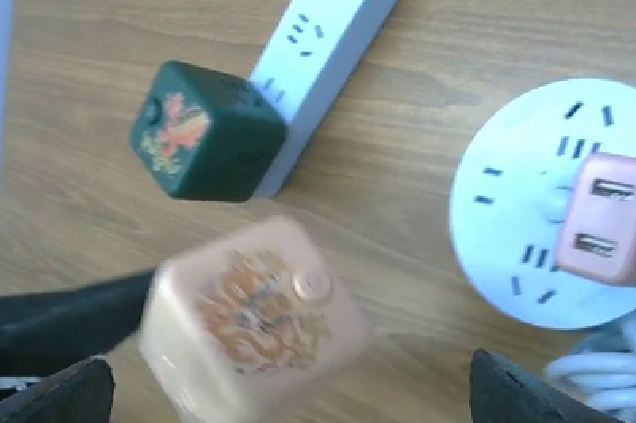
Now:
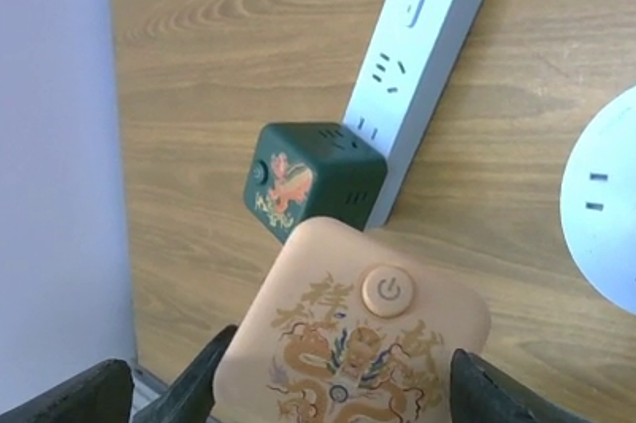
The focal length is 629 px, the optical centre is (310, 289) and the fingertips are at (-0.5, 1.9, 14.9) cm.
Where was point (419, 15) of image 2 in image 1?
out of view
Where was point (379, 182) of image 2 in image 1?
[276, 148]
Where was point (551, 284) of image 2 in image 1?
[430, 277]
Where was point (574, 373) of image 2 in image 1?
[439, 369]
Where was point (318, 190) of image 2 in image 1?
[211, 139]
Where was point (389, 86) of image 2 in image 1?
[303, 49]
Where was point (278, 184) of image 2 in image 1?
[169, 126]
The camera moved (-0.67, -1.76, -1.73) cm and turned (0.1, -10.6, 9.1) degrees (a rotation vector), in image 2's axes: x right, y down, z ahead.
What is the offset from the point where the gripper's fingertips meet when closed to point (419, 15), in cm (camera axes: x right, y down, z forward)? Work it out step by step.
Match in image 1: out of view, so can't triangulate
Depth by eye: about 32.8 cm
Right of the camera: about 5.7 cm
Down from the camera: about -14.5 cm
Offset = (right, down, depth) - fingertips = (5.7, -14.5, 32.8) - (-0.5, 1.9, 14.9) = (6.2, -16.4, 17.9) cm
Between the fingers? no
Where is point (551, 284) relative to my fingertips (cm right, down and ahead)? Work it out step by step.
Match in image 1: (430, 277)
Lens distortion: small
Corrected for the turn = (430, 277) rotated by (-0.1, 10.6, -9.1) degrees = (552, 248)
Shift in y = 248 - 284 = -36 px
Pixels from centre = 248 - 289 = -41 px
Depth = (focal length * move down - pixels from centre * move ahead) / shift = (629 * (-1.76) - (-41) * (-1.73)) / (-36) = (-1107.04 - 70.93) / (-36) = -1177.97 / (-36) = 32.7 cm
Right of the camera = (x - centre x) * depth / focal length = (551 - 310) * 32.7 / 629 = 12.5 cm
Down from the camera = (y - centre y) * depth / focal length = (284 - 289) * 32.7 / 629 = -0.3 cm
Offset = (right, down, depth) - fingertips = (12.5, -0.3, 32.7) - (-0.5, 1.9, 14.9) = (13.0, -2.2, 17.8) cm
Between the fingers? no
